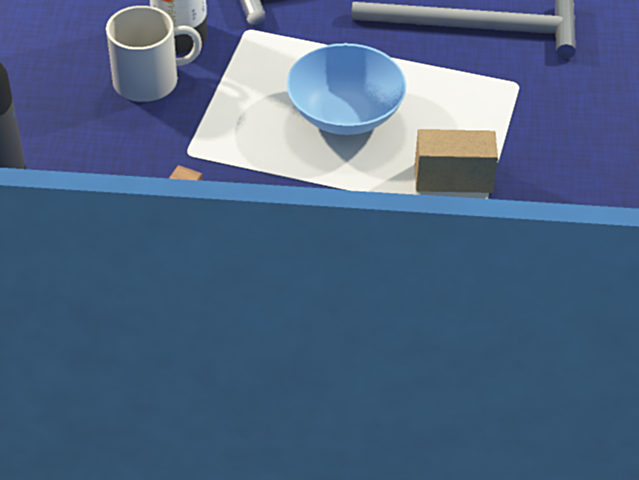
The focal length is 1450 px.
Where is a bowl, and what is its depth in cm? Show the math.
Location: (346, 88)
Endpoints: (288, 89), (405, 89)
Size in the image = 405 - 288 = 117 px
Real size: about 15.5 cm
Distance = focal length * real size / size in the image = 1450 * 15.5 / 117 = 192.1 cm
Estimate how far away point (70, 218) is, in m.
1.247
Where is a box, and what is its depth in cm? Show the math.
Location: (455, 160)
Endpoints: (414, 160), (497, 161)
Size in the image = sqrt((497 - 414)^2 + (161 - 160)^2) = 83 px
Real size: about 10.3 cm
Distance = focal length * real size / size in the image = 1450 * 10.3 / 83 = 179.9 cm
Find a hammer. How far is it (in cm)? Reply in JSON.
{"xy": [479, 20], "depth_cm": 204.5}
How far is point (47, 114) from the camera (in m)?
1.934
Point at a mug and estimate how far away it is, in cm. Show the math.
Location: (149, 63)
Endpoints: (120, 94), (167, 14)
Size in the image = sqrt((167 - 120)^2 + (94 - 14)^2) = 93 px
Real size: about 12.5 cm
Distance = focal length * real size / size in the image = 1450 * 12.5 / 93 = 194.9 cm
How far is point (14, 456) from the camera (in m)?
1.539
